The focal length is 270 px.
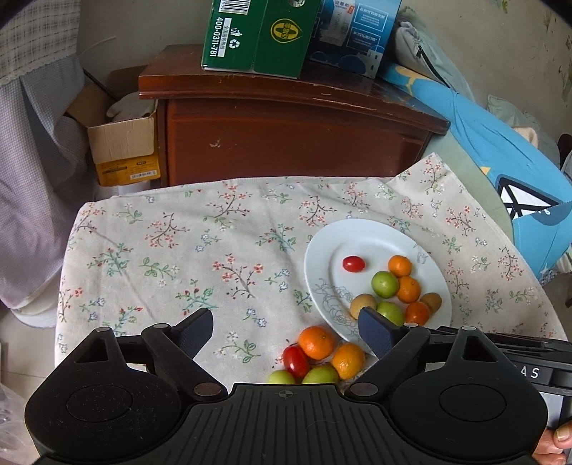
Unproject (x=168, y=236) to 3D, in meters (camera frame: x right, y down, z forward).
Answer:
(-0.141, -0.012, 0.295)

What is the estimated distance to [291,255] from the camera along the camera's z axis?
318 millimetres

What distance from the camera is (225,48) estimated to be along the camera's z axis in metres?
0.223

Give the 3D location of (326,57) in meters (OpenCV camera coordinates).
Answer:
(0.085, -0.406, 0.462)

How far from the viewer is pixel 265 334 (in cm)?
24.7

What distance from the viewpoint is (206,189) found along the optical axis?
351 millimetres

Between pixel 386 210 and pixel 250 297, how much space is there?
280 mm

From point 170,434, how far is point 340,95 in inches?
14.18

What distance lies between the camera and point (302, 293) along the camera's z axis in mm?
286

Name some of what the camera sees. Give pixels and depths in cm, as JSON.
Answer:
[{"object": "floral cloth", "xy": [200, 257], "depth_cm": 28.7}, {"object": "white plate", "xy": [322, 257], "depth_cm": 31.1}]

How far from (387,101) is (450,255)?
26.7cm

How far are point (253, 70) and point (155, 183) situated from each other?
320mm

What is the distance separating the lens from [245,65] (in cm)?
24.3

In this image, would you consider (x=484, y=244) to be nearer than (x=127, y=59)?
Yes

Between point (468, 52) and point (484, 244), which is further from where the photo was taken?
point (468, 52)

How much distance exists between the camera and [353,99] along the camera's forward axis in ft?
1.012

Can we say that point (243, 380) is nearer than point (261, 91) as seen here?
Yes

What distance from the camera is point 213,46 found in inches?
8.61
